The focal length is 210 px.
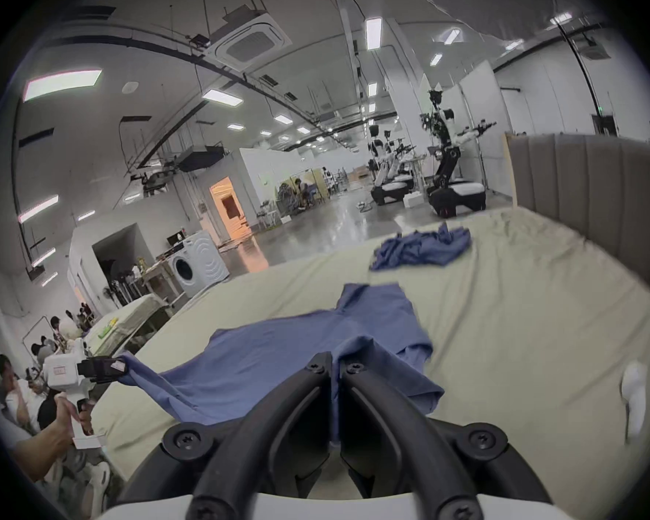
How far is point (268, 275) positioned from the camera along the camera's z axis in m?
1.027

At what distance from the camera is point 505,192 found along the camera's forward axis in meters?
1.997

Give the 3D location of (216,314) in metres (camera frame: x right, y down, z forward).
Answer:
(-0.472, 0.232, 0.812)

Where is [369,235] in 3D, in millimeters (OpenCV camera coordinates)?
(551, -307, 2574)

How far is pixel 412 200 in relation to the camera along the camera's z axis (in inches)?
119.09

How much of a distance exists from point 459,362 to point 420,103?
6.283 m

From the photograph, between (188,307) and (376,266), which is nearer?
(376,266)

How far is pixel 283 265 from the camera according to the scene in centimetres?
107.4

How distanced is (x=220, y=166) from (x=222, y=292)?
714.9cm

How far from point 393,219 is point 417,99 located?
4.285m

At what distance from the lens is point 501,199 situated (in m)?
2.075

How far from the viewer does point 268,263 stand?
305.4cm

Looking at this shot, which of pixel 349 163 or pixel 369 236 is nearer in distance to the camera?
pixel 369 236

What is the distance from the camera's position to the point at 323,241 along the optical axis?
302.2cm

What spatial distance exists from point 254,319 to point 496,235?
35.47 inches

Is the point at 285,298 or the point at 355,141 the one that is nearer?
the point at 285,298

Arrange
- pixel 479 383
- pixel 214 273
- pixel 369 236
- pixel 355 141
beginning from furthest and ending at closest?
1. pixel 355 141
2. pixel 214 273
3. pixel 369 236
4. pixel 479 383

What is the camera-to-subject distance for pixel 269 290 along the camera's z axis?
0.847m

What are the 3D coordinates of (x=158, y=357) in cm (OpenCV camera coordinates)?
(-69.8, 39.0, 62.7)

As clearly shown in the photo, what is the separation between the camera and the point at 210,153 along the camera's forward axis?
18.957 ft

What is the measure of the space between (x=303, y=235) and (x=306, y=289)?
3229 mm

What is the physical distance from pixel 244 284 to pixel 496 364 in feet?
3.439

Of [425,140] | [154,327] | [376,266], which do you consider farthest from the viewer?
[425,140]
